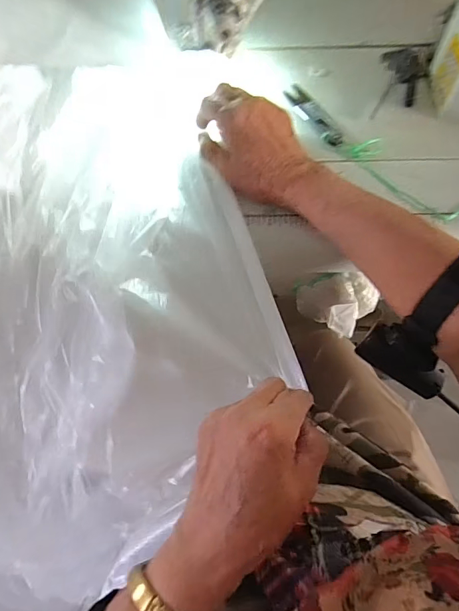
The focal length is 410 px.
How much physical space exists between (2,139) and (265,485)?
334 mm

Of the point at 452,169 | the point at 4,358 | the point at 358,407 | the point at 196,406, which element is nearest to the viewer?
the point at 196,406

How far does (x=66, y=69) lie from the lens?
14.69 inches

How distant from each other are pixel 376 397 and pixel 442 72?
363 mm

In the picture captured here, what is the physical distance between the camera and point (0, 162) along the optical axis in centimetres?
33.8

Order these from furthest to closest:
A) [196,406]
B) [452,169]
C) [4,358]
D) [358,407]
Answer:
[358,407] > [452,169] > [4,358] > [196,406]

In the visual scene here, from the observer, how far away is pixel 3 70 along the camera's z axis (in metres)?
0.34

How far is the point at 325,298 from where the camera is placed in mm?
567

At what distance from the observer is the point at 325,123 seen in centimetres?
42.1

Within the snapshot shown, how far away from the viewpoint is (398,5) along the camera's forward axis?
0.46 meters

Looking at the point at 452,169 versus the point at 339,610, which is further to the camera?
the point at 452,169

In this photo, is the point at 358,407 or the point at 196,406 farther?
the point at 358,407

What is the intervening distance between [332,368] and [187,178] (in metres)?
0.32

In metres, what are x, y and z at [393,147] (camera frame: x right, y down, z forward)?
(0.161, -0.155, 0.403)

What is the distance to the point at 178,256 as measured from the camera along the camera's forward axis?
0.36m

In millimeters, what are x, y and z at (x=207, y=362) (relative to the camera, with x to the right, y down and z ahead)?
(-17, 44, 319)

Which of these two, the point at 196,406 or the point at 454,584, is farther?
the point at 196,406

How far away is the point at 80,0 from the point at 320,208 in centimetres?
29.9

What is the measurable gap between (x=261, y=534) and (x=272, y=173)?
0.899 feet

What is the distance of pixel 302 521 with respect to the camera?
310 mm

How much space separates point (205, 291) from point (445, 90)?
32.1 cm

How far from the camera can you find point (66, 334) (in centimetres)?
31.6

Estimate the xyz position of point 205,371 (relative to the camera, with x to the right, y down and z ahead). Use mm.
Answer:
(-18, 51, 319)
